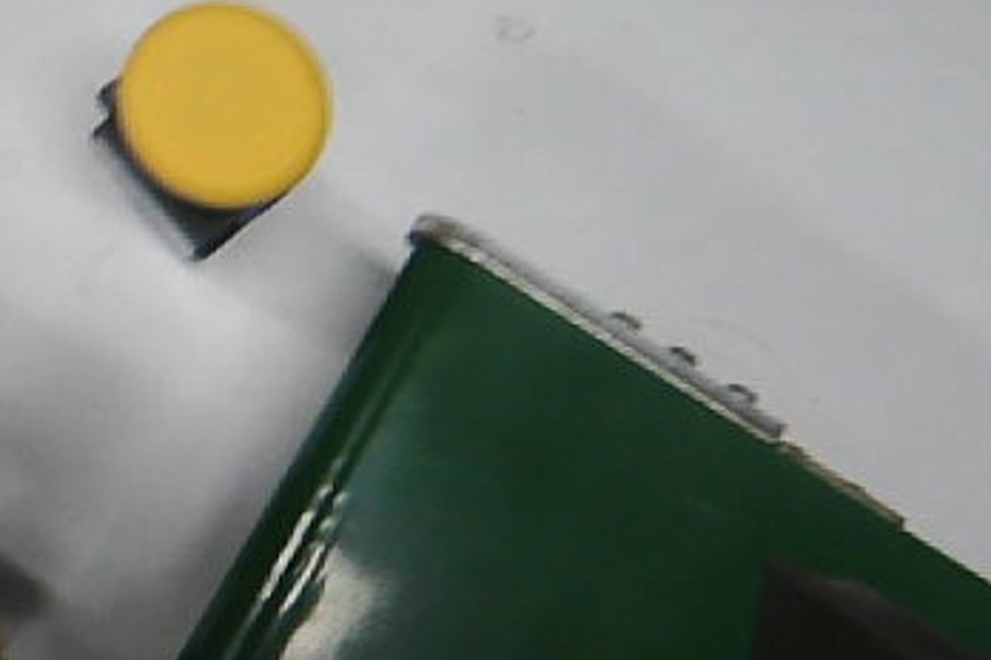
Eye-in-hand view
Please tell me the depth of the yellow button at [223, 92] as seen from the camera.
about 25.1 centimetres

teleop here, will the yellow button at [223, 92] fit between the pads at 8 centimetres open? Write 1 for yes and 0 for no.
1

